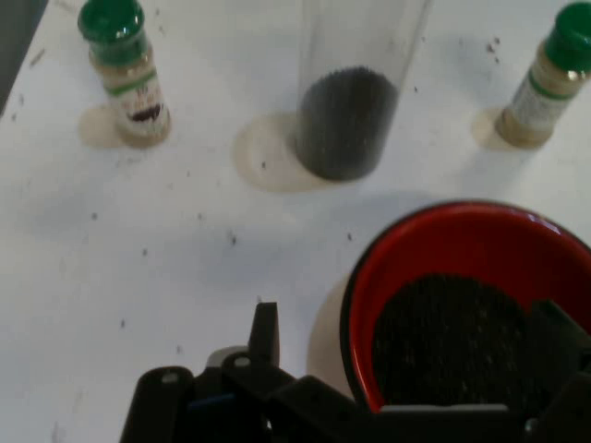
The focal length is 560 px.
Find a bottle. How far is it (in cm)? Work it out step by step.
Position in the image: (548, 82)
Endpoints: (532, 63), (580, 90)
Apparent size = √((580 − 532)² + (90 − 63)²) = 55 px
True size ≈ 3.4 cm
Distance from the camera = focal length × true size / apparent size = 560 × 3.4 / 55 = 34.6 cm
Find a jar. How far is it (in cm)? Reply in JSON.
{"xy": [349, 101], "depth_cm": 31.5}
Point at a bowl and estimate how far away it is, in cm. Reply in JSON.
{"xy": [462, 226], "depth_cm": 32.3}
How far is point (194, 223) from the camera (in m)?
0.374
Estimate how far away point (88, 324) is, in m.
0.343
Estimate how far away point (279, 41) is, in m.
0.446
